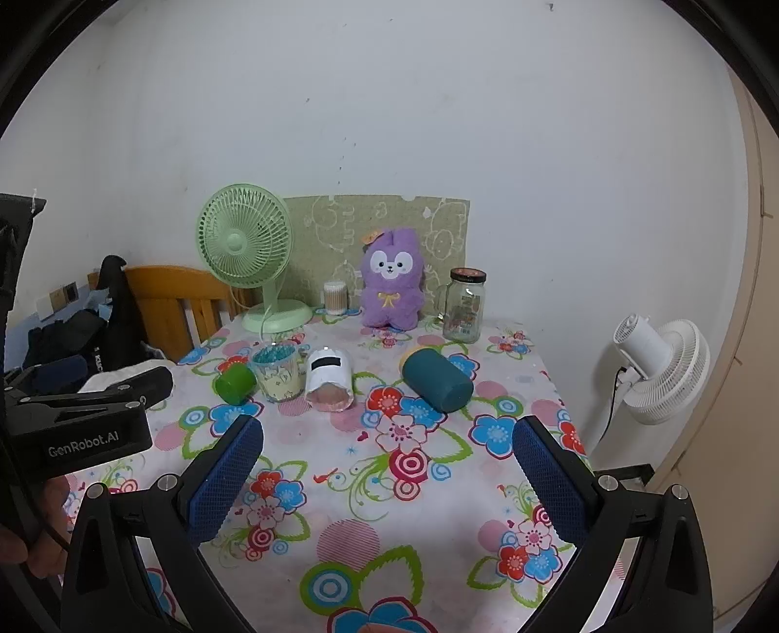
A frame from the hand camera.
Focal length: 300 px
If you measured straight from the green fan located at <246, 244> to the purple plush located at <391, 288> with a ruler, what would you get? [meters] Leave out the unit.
0.307
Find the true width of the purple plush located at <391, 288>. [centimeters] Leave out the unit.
13.4
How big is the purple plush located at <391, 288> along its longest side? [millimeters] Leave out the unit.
220
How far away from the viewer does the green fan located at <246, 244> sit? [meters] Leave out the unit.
0.506
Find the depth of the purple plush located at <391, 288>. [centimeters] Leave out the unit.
62.2
